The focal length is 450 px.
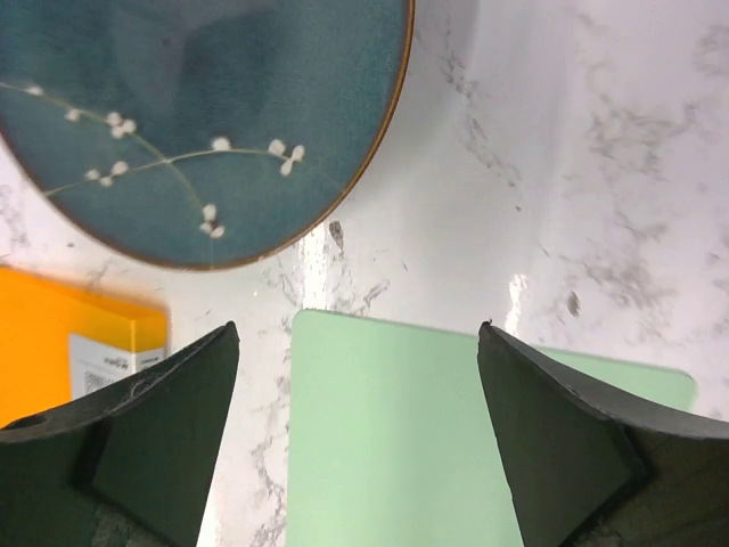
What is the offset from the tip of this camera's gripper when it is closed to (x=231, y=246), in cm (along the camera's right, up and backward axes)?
(-5.9, 3.4, -5.8)

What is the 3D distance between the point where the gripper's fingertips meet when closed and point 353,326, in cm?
10.9

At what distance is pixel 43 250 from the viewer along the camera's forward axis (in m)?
0.299

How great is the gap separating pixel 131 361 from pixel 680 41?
0.333m

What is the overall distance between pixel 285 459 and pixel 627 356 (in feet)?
0.715

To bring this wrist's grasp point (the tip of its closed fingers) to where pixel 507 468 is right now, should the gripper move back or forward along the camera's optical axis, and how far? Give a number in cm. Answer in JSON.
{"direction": "back", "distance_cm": 2.8}

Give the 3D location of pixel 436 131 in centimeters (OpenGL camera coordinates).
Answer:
(3.6, 7.0, -21.7)

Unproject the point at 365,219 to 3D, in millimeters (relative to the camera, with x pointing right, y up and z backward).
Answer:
(1, 29, -238)

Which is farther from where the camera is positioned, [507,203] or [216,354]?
[507,203]

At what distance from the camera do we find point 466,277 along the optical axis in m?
0.234

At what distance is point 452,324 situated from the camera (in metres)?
0.243

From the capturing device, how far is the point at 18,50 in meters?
0.212

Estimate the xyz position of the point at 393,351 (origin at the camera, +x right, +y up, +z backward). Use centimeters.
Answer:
(1.8, -4.4, -25.7)

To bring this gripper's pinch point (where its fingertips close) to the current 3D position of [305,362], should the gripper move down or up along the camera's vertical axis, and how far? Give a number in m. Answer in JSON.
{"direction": "down", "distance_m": 0.033}

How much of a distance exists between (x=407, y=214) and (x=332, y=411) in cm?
13.3

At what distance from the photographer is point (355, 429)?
0.912 ft

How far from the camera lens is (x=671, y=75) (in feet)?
0.615

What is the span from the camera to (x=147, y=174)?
221 millimetres

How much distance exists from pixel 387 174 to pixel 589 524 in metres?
0.180

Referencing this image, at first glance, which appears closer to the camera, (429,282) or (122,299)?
(429,282)

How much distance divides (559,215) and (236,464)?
26.4cm

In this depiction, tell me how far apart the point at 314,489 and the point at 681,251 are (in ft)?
0.846

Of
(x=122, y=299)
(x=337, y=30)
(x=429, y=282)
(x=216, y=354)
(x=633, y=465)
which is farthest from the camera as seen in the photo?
(x=122, y=299)

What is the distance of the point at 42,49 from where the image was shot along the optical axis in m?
0.213

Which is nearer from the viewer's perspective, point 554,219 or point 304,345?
point 554,219

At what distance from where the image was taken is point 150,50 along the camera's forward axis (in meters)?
0.213

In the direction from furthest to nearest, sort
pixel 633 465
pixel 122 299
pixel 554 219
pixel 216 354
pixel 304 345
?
1. pixel 122 299
2. pixel 304 345
3. pixel 554 219
4. pixel 216 354
5. pixel 633 465
